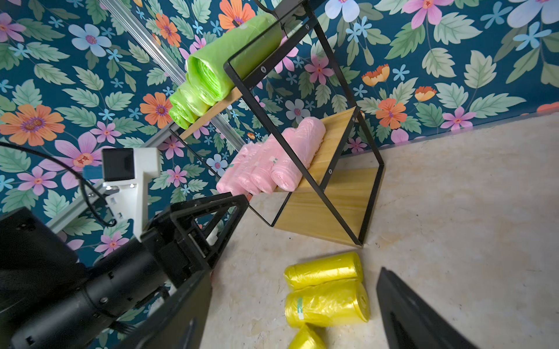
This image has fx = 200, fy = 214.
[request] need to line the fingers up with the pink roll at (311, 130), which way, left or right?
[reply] Right
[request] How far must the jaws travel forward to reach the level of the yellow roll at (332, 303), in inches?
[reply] About 4.6 in
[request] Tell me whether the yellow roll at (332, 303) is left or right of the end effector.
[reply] Right
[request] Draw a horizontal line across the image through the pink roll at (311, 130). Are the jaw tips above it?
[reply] No
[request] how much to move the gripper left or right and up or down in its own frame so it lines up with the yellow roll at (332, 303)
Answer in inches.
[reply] Right: 2.6 in, down: 8.4 in
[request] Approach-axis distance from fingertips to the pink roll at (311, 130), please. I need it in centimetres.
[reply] About 29.1 cm
